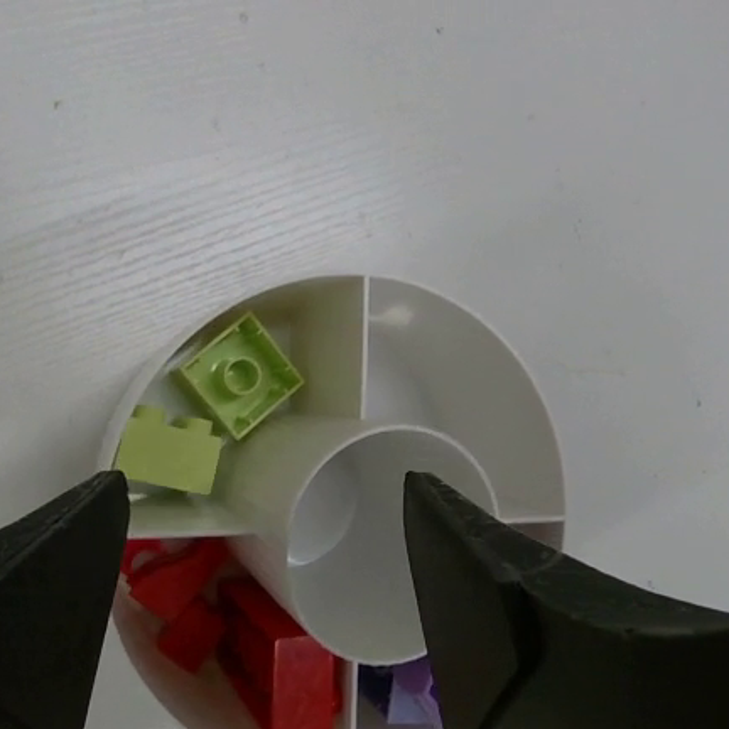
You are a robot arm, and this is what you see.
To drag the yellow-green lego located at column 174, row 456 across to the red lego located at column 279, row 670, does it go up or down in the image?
Down.
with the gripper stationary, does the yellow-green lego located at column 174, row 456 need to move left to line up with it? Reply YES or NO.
NO.
